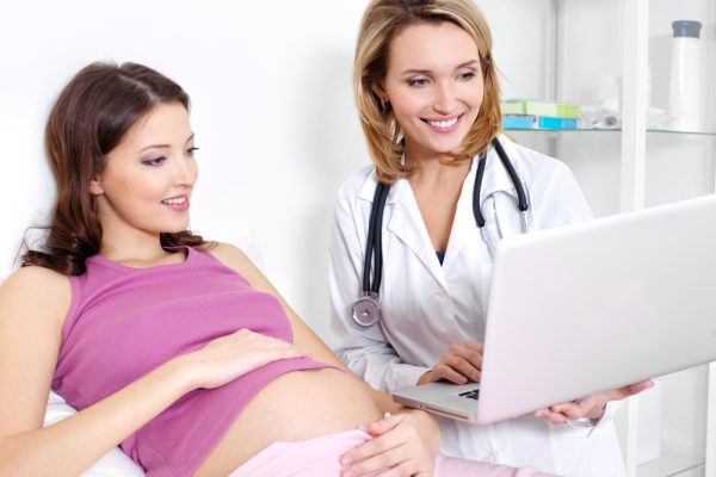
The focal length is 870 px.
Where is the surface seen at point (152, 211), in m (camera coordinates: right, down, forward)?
(-0.33, -0.04, 1.41)

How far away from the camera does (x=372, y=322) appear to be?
166cm

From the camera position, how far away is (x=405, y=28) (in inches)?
63.4

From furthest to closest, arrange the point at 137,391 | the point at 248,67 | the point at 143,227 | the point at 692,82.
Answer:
the point at 692,82
the point at 248,67
the point at 143,227
the point at 137,391

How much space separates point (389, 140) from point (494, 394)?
721 mm

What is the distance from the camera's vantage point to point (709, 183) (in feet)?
7.70

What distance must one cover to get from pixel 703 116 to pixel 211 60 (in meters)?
1.36

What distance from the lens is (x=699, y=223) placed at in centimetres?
114

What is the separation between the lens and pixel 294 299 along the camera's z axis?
6.29 ft

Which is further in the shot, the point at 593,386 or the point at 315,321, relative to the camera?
the point at 315,321

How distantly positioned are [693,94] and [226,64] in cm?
129

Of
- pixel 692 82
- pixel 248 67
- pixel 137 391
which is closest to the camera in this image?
pixel 137 391

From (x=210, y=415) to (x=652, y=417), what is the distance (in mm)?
1515

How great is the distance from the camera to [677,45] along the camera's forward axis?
2273mm

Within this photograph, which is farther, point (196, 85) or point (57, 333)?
point (196, 85)

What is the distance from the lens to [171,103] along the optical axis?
1.45 metres

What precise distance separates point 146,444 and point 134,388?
0.18 m

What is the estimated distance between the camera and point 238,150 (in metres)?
1.76

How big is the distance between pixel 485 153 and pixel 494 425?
51cm

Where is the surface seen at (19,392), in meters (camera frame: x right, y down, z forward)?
(-0.46, 0.21, 1.20)

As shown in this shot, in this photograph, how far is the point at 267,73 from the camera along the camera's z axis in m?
1.81

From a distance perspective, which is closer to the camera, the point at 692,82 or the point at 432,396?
the point at 432,396

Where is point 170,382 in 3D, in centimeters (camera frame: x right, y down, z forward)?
(-25, 19, 118)
